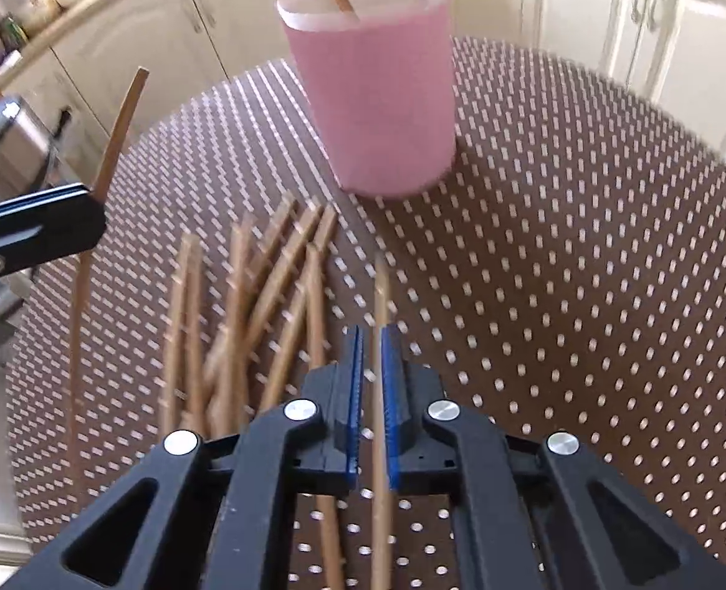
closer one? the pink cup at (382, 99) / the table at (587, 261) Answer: The pink cup, it seems.
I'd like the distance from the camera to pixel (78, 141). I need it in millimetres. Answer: The camera is 830 mm from pixel (78, 141).
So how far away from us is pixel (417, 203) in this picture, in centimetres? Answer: 20.4 cm or so.
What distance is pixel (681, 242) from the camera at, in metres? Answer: Around 0.160 m.
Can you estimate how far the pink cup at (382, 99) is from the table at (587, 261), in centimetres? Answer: Estimated: 12.7 cm.
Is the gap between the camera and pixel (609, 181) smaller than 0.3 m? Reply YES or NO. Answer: YES
